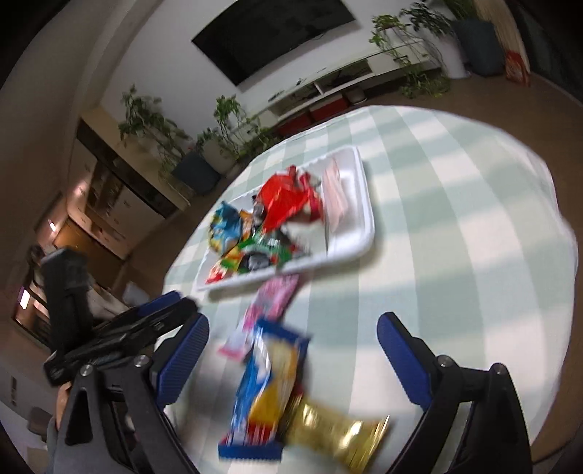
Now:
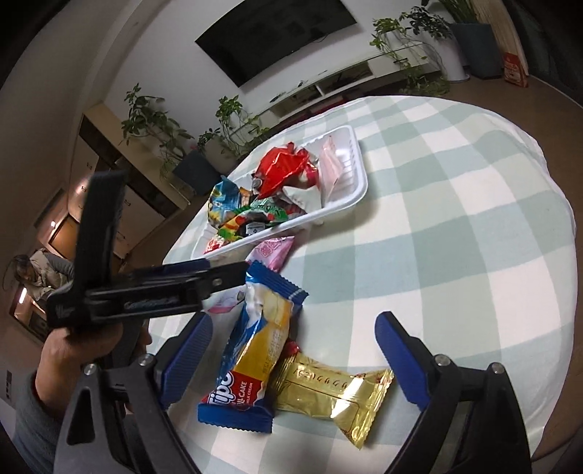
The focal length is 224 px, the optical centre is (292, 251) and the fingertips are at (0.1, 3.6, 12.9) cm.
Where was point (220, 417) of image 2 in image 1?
[237, 452]
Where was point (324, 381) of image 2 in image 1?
[328, 423]
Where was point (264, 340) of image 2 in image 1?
[274, 390]
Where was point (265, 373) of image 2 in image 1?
[275, 418]
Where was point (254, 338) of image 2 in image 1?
[265, 389]
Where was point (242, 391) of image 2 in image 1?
[256, 433]
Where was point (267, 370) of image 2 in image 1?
[278, 416]
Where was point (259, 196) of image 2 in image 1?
[261, 228]
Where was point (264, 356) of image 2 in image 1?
[274, 404]
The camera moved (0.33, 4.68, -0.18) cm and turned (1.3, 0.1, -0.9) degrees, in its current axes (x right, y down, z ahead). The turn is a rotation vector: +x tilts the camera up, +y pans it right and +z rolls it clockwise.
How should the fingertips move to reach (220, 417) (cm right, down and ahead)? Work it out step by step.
Same point in image 1: (237, 452)
Lens distortion: too large to triangulate
Depth by eye ≈ 11.3 cm
Right of the camera ≈ -4.7 cm
Down from the camera ≈ 11.0 cm
From the fingertips = (right, down, depth) − fingertips = (-4.7, 11.0, 11.3) − (0.1, 3.6, 12.9) = (-4.8, 7.4, -1.6) cm
Between the fingers? no
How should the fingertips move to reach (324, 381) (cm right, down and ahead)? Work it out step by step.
Same point in image 1: (328, 423)
Lens distortion: too large to triangulate
Depth by eye ≈ 12.2 cm
Right of the camera ≈ 2.0 cm
Down from the camera ≈ 8.1 cm
From the fingertips = (right, down, depth) − fingertips = (2.0, 8.1, 12.2) − (0.1, 3.6, 12.9) = (1.9, 4.5, -0.7) cm
Between the fingers? no
